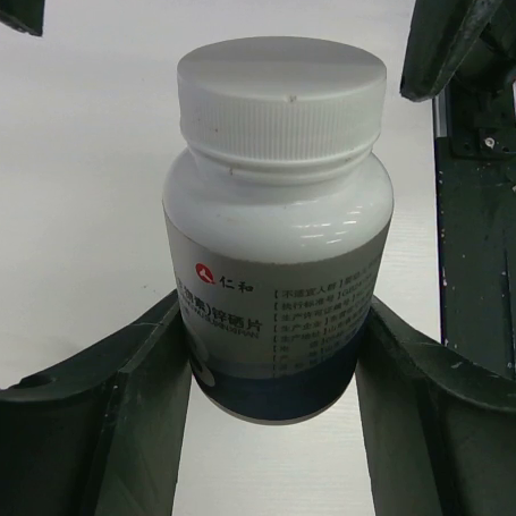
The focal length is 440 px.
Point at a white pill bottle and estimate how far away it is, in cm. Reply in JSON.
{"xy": [276, 256], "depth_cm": 8.1}
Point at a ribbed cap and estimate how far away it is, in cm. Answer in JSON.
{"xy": [281, 85], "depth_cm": 7.1}
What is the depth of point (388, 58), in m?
0.472
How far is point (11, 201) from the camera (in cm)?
40.4
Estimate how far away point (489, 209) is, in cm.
43.2
